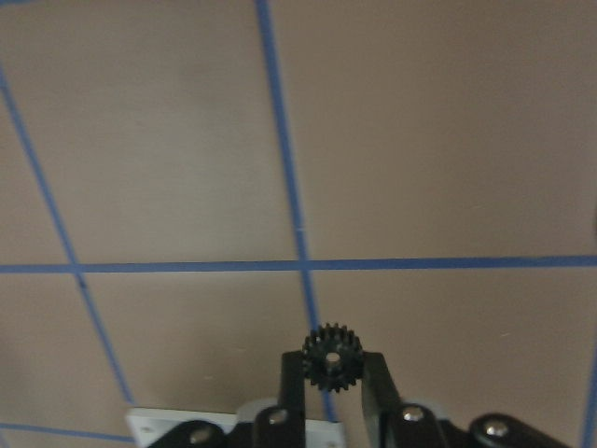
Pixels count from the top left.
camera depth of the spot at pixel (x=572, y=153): 0.306 m.
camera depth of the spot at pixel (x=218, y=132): 0.360 m.
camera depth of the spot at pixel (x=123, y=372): 0.532 m.
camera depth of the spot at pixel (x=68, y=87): 0.372 m.
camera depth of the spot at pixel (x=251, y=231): 0.397 m.
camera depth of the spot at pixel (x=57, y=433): 0.619 m.
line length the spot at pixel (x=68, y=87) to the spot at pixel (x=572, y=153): 0.403 m.
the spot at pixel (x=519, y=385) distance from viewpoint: 0.407 m.
